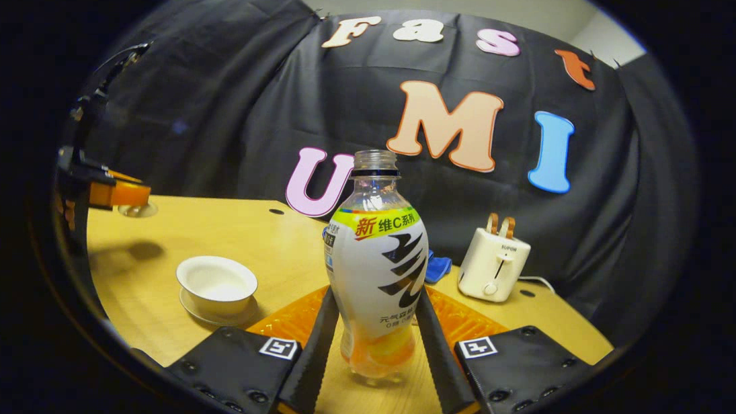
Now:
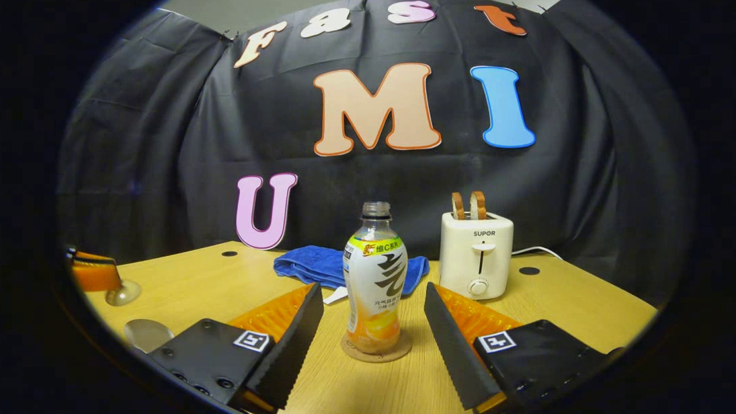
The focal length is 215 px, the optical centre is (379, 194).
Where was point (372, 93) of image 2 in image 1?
[449, 111]
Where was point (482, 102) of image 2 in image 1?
[537, 145]
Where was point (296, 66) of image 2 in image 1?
[384, 65]
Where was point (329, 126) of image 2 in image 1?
[404, 128]
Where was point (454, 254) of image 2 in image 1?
[481, 257]
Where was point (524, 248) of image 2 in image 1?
[529, 275]
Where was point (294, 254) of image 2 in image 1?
hidden
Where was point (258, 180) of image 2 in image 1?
[322, 154]
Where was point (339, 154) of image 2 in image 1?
[407, 154]
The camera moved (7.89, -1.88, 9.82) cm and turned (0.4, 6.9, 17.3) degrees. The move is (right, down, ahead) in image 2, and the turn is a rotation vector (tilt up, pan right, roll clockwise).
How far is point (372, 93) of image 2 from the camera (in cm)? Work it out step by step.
In image 1: (449, 111)
Lens distortion: too large to triangulate
Depth by eye ≈ 60.9 cm
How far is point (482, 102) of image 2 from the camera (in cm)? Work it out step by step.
In image 1: (537, 145)
Lens distortion: too large to triangulate
Depth by eye ≈ 52.5 cm
